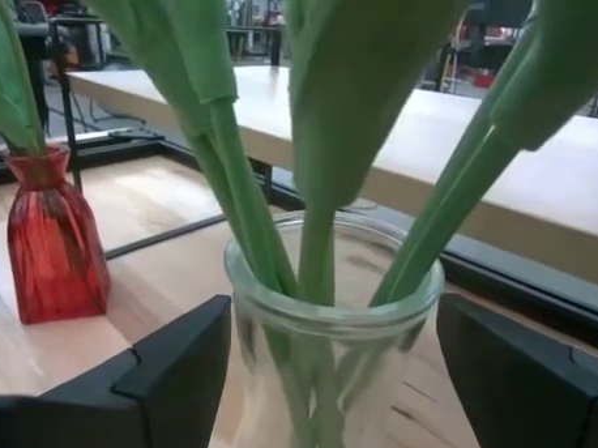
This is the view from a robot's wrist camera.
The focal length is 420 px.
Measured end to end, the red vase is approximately 11 cm.
